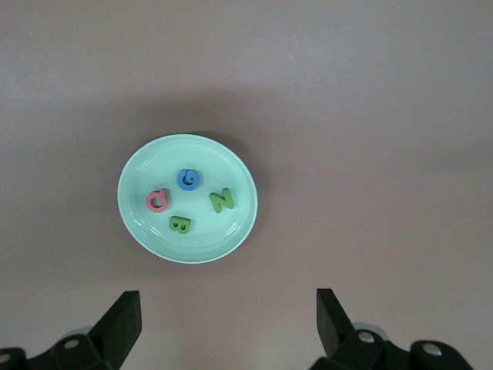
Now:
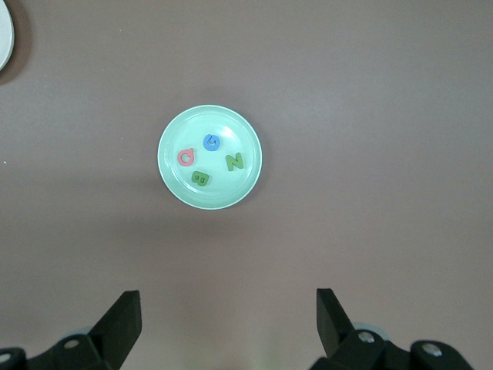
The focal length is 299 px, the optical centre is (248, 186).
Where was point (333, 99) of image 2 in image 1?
[349, 101]
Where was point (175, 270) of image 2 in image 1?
[168, 325]
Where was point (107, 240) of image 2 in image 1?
[81, 302]
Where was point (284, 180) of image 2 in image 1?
[289, 215]
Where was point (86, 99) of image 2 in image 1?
[9, 139]
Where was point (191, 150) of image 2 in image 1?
[163, 191]
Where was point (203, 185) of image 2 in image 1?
[186, 232]
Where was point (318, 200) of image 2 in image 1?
[335, 233]
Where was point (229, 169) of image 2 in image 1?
[217, 210]
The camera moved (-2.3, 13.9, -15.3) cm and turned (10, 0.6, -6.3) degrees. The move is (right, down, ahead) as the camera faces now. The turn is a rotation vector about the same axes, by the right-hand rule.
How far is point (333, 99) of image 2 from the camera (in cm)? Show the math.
Same point in image 1: (349, 101)
Lens distortion: small
Without the rotation = (349, 101) rotated by (-10, -0.6, 6.3) degrees = (348, 166)
Parallax in y = 166 - 99 = 67 px
Pixels from centre = 166 - 186 = -20 px
Depth = (focal length * move down - pixels from centre * move ahead) / parallax = (299 * 13.9 - (-20) * (-15.3)) / 67 = (4156.1 - 306) / 67 = 3850.1 / 67 = 57.5 cm
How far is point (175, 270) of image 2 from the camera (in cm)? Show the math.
Same point in image 1: (168, 325)
Lens distortion: small
Without the rotation = (168, 325) rotated by (-10, -0.6, 6.3) degrees = (137, 384)
Parallax in y = 384 - 270 = 114 px
Pixels from centre = 384 - 186 = 198 px
Depth = (focal length * move down - pixels from centre * move ahead) / parallax = (299 * 13.9 - 198 * (-15.3)) / 114 = (4156.1 - (-3029.4)) / 114 = 7185.5 / 114 = 63.0 cm
